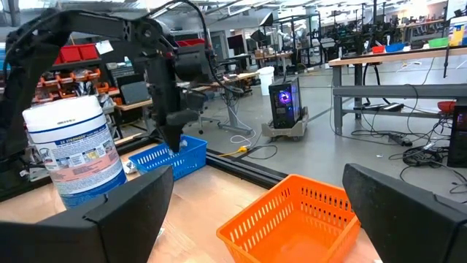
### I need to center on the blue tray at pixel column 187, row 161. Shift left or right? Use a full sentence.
The side of the gripper that the blue tray at pixel column 187, row 161 is on is the left.

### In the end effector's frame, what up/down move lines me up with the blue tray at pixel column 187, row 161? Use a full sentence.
For the arm to point straight at the blue tray at pixel column 187, row 161, its up/down shift in the gripper's own frame is 18.6 cm down.

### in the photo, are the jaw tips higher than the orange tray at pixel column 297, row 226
Yes.

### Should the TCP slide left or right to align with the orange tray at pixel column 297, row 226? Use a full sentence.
With respect to the fingers, the orange tray at pixel column 297, row 226 is located on the right.

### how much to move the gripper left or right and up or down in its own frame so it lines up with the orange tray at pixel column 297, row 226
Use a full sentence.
Aligning the claw with the orange tray at pixel column 297, row 226 in the tool frame takes 7.7 cm to the right and 18.4 cm down.

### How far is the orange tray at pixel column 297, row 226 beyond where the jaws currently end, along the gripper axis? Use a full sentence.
Along the tool axis, the orange tray at pixel column 297, row 226 sits beyond the tool tip by 16.8 cm.

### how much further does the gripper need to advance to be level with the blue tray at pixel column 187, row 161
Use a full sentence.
To be level with the blue tray at pixel column 187, row 161, the gripper must still advance 37.0 cm.

